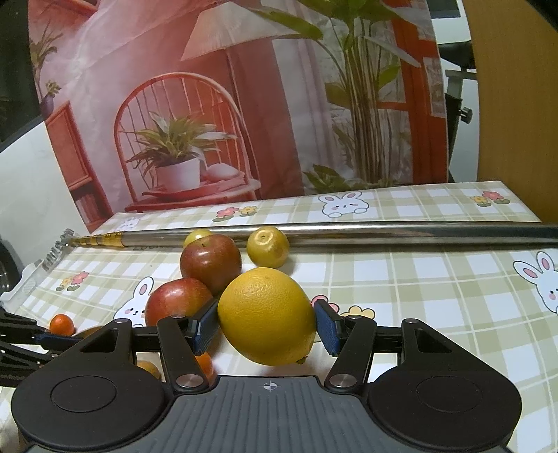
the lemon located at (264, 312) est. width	1.8 inches
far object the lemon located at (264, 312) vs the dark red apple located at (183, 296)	The dark red apple
